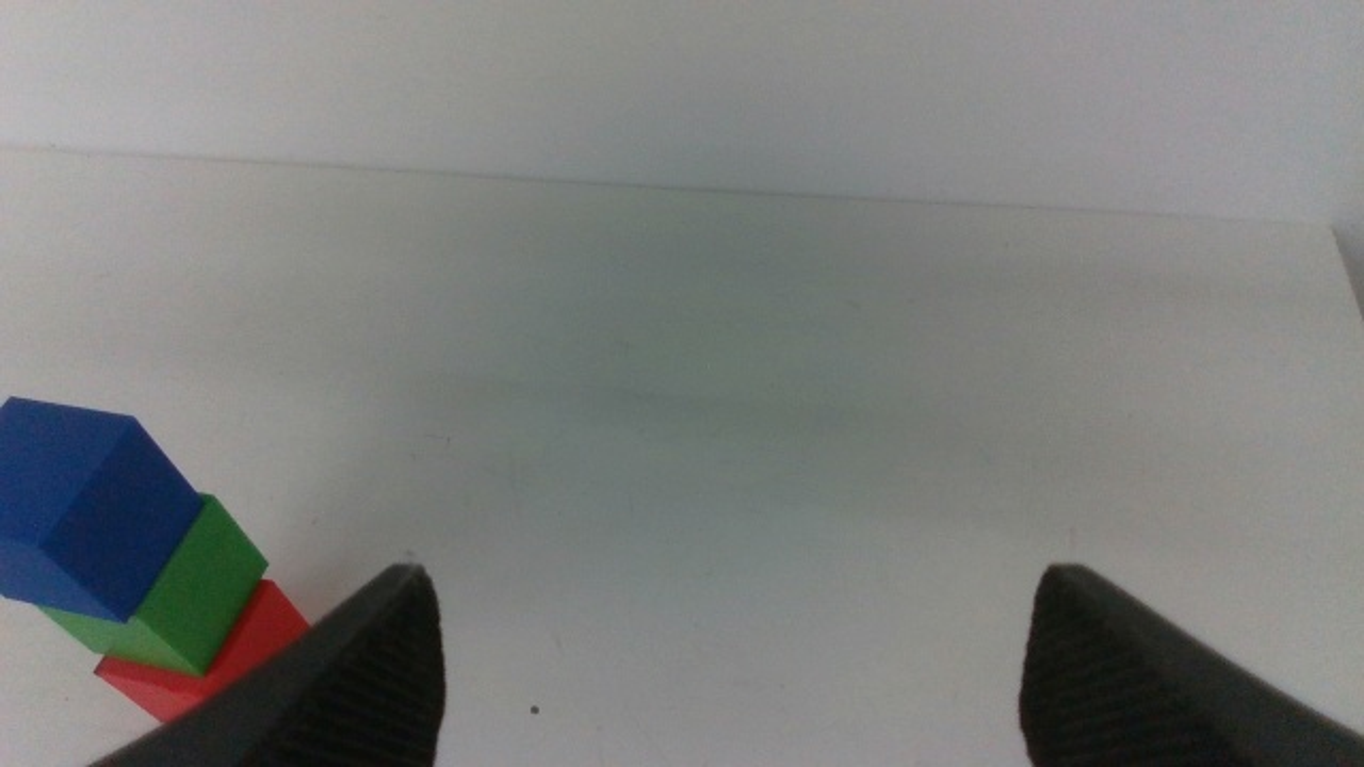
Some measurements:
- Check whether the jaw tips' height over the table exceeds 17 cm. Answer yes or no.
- Yes.
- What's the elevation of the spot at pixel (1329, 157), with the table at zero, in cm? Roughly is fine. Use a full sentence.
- Measured up from the table, the spot at pixel (1329, 157) is at 5 cm.
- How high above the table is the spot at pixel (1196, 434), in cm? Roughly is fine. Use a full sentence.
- Relative to the table, the height of the spot at pixel (1196, 434) is 0 cm.
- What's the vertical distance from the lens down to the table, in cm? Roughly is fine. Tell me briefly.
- The camera is 38 cm above the table.
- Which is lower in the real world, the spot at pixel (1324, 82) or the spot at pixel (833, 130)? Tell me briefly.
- The one that's lower is the spot at pixel (833, 130).
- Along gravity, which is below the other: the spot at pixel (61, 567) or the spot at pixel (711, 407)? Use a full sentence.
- Of the spot at pixel (61, 567) and the spot at pixel (711, 407), the spot at pixel (711, 407) is lower.
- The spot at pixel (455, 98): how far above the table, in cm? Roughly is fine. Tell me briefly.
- The spot at pixel (455, 98) is 6 cm above the table.
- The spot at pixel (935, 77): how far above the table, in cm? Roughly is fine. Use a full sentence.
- Relative to the table, the height of the spot at pixel (935, 77) is 9 cm.
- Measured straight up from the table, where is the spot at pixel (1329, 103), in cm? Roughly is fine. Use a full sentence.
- Relative to the table, the height of the spot at pixel (1329, 103) is 8 cm.
